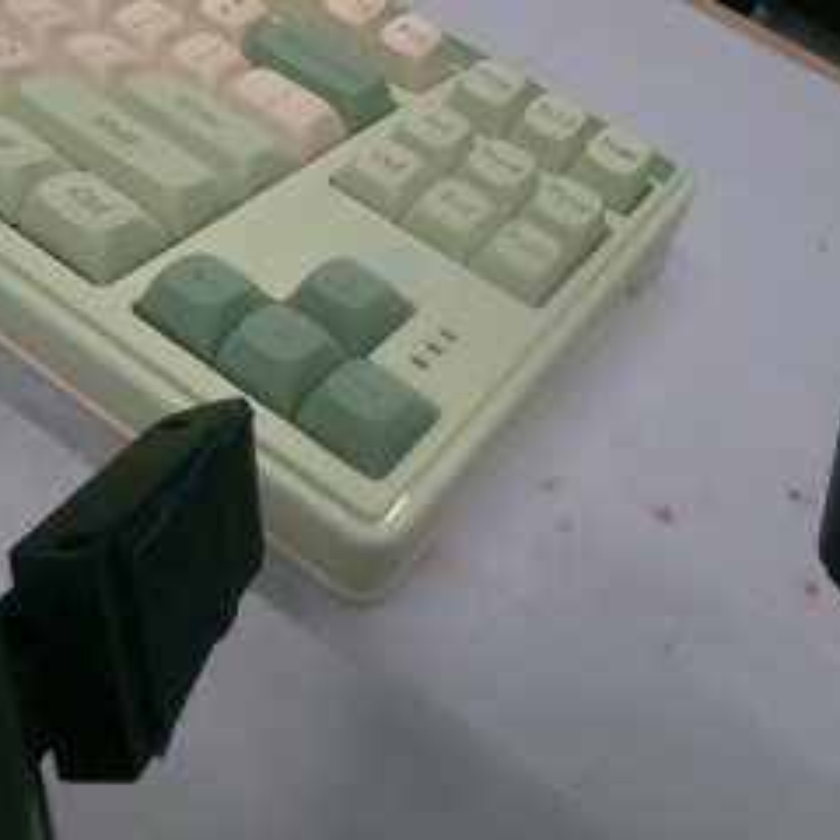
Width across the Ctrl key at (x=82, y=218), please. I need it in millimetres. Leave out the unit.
22
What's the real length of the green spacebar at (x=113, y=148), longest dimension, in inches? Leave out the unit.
2.0
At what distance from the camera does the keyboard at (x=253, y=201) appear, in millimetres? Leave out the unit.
164
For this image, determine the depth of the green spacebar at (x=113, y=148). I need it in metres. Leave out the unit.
0.154
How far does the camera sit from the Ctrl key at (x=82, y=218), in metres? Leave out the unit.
0.141
